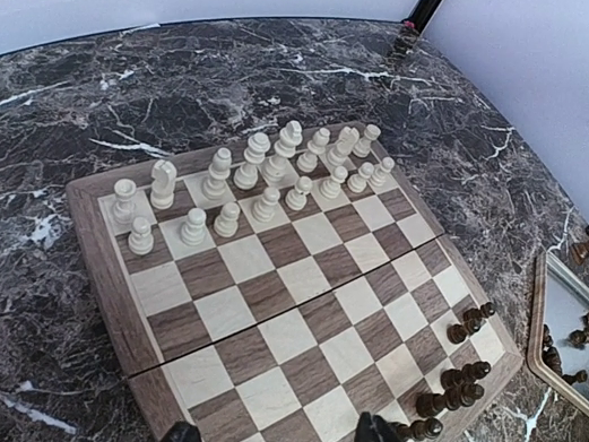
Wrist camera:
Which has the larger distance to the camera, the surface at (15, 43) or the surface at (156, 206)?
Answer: That would be the surface at (15, 43).
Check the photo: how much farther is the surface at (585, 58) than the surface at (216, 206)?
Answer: It's 9.5 inches deeper.
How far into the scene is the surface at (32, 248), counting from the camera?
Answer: Depth: 9.0 inches.
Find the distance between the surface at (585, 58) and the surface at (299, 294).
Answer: Straight line: 26.3 inches.
